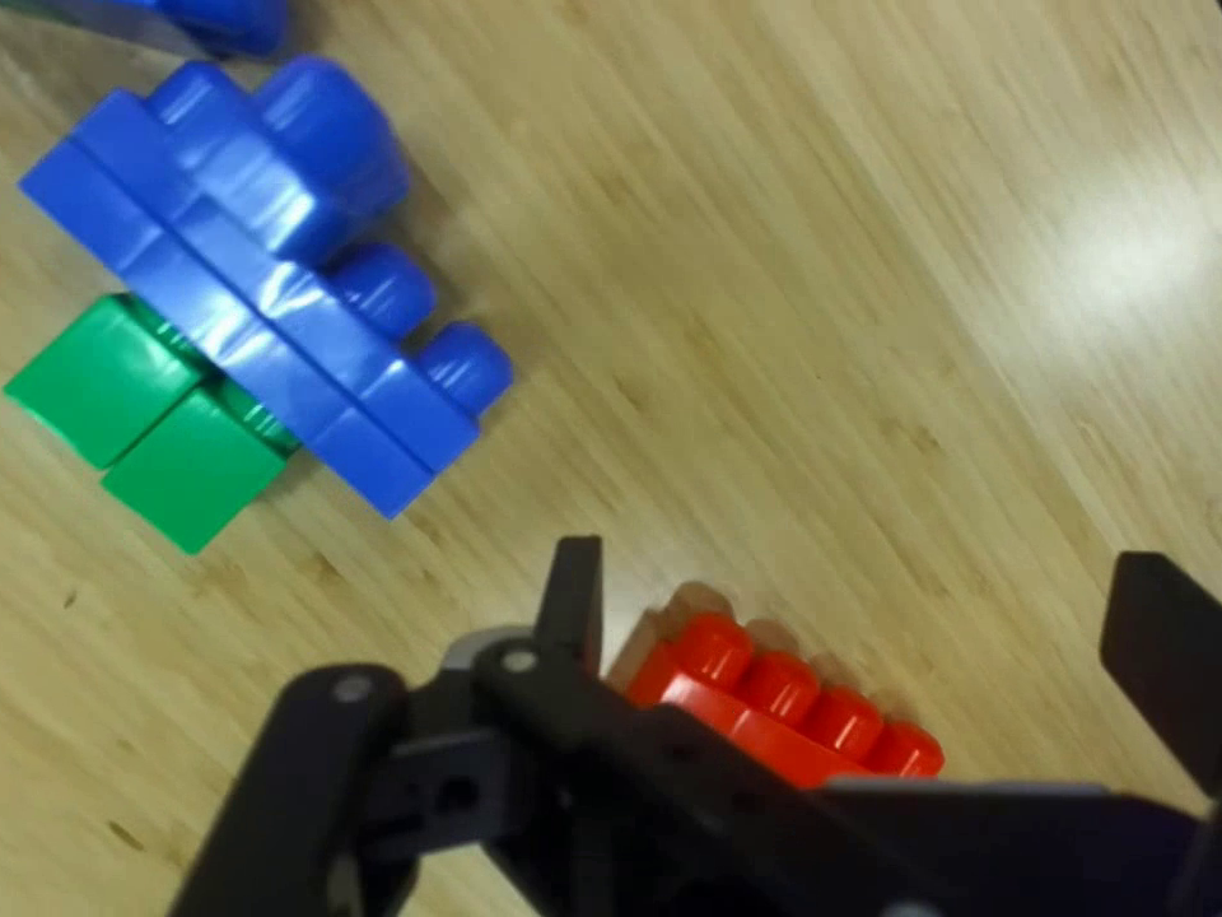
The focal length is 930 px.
> how wide would u say the green block at (119, 367) is
A rough figure will do.
4cm
> Checking: how far is the green block at (119, 367) from my camera right now? A rough figure will do.
24cm
